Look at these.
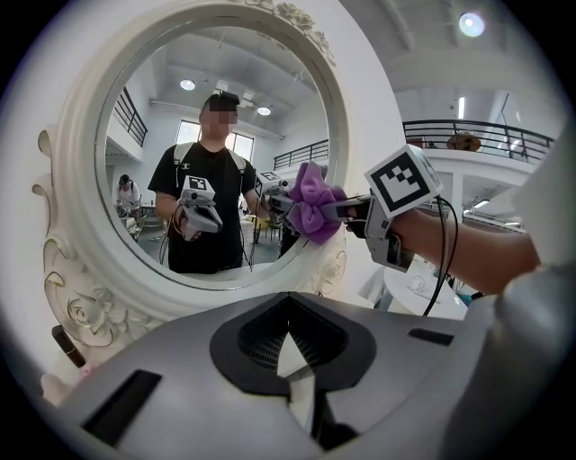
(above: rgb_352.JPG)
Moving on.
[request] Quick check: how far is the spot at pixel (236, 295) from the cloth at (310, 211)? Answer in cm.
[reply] 19.8
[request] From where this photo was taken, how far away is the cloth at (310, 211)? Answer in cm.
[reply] 25.1
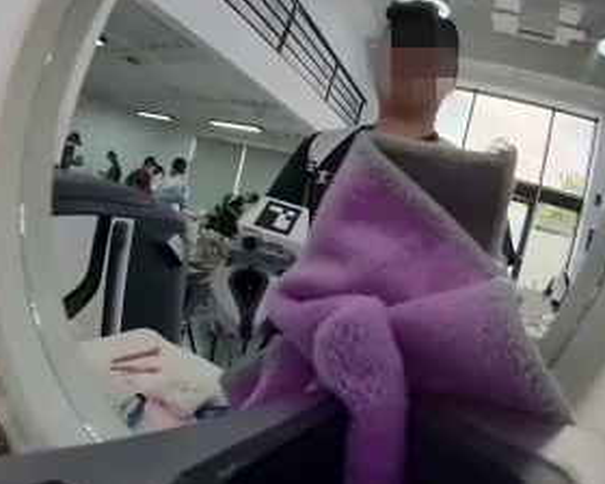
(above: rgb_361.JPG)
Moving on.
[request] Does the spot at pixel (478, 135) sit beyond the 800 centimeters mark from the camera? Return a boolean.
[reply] false
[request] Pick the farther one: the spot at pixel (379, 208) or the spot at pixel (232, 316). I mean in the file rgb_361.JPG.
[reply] spot at pixel (232, 316)
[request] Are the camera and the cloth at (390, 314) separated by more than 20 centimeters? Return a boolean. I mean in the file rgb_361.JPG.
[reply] false
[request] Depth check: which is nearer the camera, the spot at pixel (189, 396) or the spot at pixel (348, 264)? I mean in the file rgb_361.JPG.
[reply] spot at pixel (348, 264)
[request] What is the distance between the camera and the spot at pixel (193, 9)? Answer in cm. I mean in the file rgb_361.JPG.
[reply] 262.3
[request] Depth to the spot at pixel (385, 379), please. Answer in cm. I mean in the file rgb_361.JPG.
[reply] 8.9
